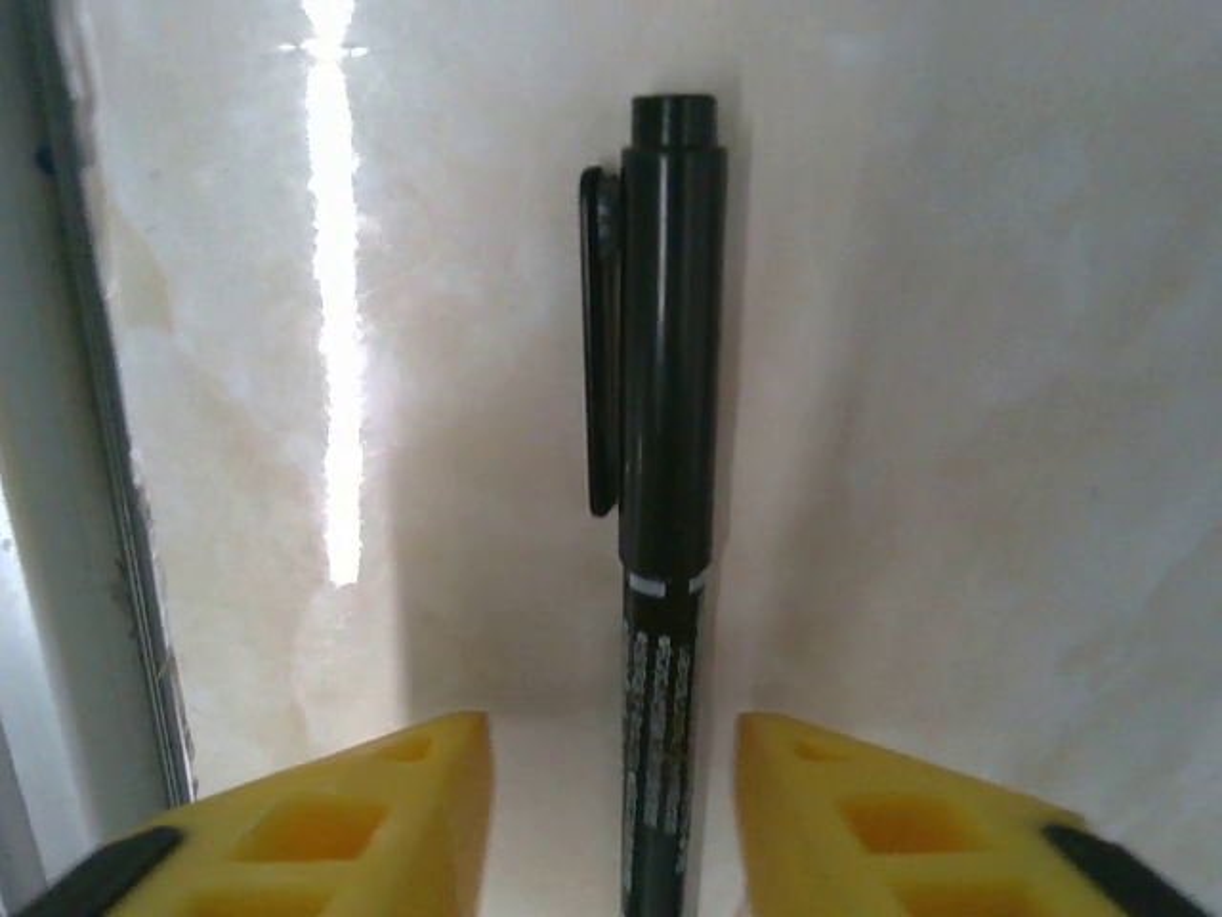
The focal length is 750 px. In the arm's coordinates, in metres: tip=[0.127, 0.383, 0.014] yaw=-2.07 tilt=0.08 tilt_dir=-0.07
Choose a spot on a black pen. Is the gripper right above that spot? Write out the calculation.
Black pen: at (667, 478)
Where the gripper would land: (616, 750)
Error right in the image ≈ 0.006 m
Error up in the image ≈ 0.037 m
Image right, in the arm's axes = (cos(yaw), sin(yaw)) = (cos(-2.07), sin(-2.07)) = (-0.479, -0.878)
Image up, in the arm's axes = (-sin(yaw), cos(yaw)) = (0.878, -0.479)
Move = error right · image right + error up · image up = 0.006 · (-0.479, -0.878) + 0.037 · (0.878, -0.479) = (0.030, -0.023) m
Target = tip + move = (0.127, 0.383) + (0.030, -0.023) = (0.157, 0.360) m
Distance to move = √(0.030² + (-0.023)²) = 0.038 m
Lined up (within 0.02 m)? 0.038 ≥ 0.02, so no
